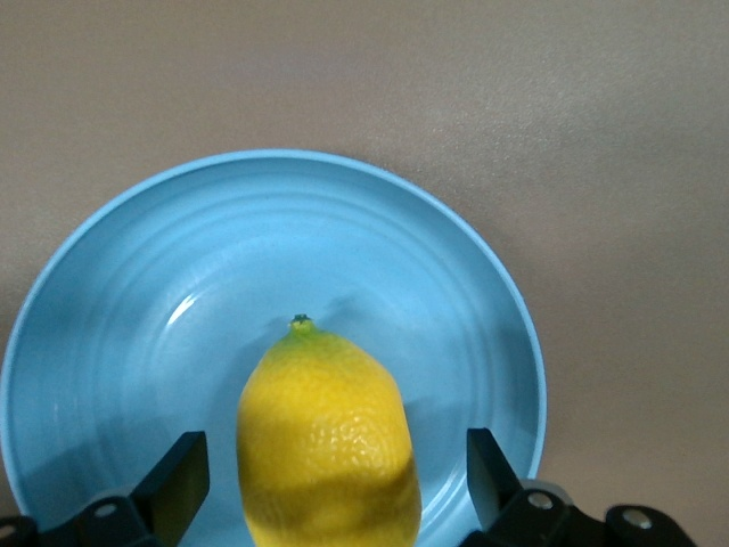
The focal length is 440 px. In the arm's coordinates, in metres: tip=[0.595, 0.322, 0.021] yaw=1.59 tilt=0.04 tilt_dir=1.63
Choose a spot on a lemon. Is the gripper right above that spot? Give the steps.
Lemon: at (325, 445)
Going straight down, the gripper lands at: (338, 435)
Offset right in the image ≈ -0.003 m
Offset up in the image ≈ 0.016 m, ignoring height (the point only appears below the landing spot because of the viewpoint)
Image right, in the arm's axes = (cos(yaw), sin(yaw)) = (cos(1.59), sin(1.59)) = (-0.019, 1.000)
Image up, in the arm's axes = (-sin(yaw), cos(yaw)) = (-1.000, -0.019)
Move = offset right × image right + offset up × image up = -0.003 × (-0.019, 1.000) + 0.016 × (-1.000, -0.019) = (-0.016, -0.003) m
Target = tip + move = (0.595, 0.322) + (-0.016, -0.003) = (0.579, 0.319) m
Distance to move = √((-0.016)² + (-0.003)²) = 0.016 m
Lined up (within 0.02 m)? 0.016 < 0.02, so yes
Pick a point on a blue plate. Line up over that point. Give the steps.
Blue plate: at (228, 274)
Going straight down, the gripper lands at: (338, 435)
Offset right in the image ≈ -0.040 m
Offset up in the image ≈ 0.060 m
Image right, in the arm's axes = (cos(yaw), sin(yaw)) = (cos(1.59), sin(1.59)) = (-0.019, 1.000)
Image up, in the arm's axes = (-sin(yaw), cos(yaw)) = (-1.000, -0.019)
Move = offset right × image right + offset up × image up = -0.040 × (-0.019, 1.000) + 0.060 × (-1.000, -0.019) = (-0.059, -0.041) m
Target = tip + move = (0.595, 0.322) + (-0.059, -0.041) = (0.536, 0.281) m
Distance to move = √((-0.059)² + (-0.041)²) = 0.072 m
Lined up before moving (within 0.02 m)? 0.072 ≥ 0.02, so no
